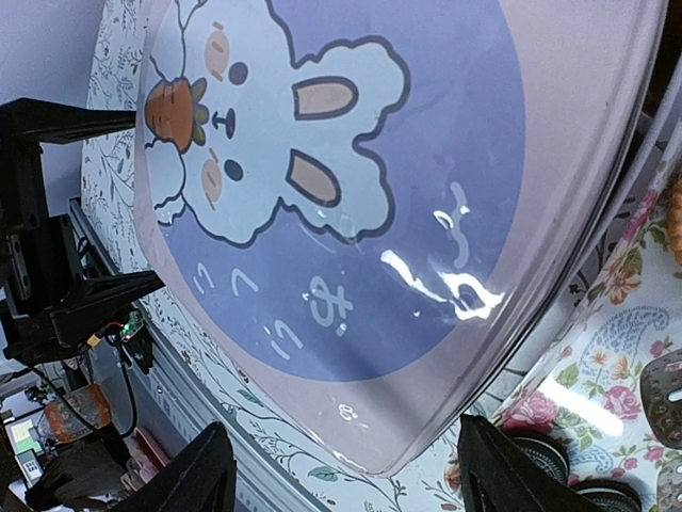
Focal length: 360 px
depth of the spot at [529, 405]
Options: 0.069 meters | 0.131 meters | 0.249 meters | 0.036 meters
0.131 meters
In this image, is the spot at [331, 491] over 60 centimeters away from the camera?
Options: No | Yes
No
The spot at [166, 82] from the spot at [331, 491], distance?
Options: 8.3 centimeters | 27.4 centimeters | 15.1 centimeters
27.4 centimeters
